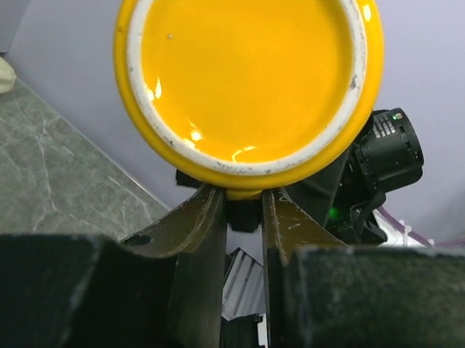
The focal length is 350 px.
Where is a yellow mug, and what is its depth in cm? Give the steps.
Position in the image: (247, 55)
Edge pixels: (114, 54), (382, 54)
Span in the image = 382 - 114 = 268 px
True span: about 7.8 cm
Distance = focal length * true span / span in the image = 350 * 7.8 / 268 = 10.2 cm
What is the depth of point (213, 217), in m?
0.093
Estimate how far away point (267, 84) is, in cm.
10.2
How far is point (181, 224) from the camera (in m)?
0.087
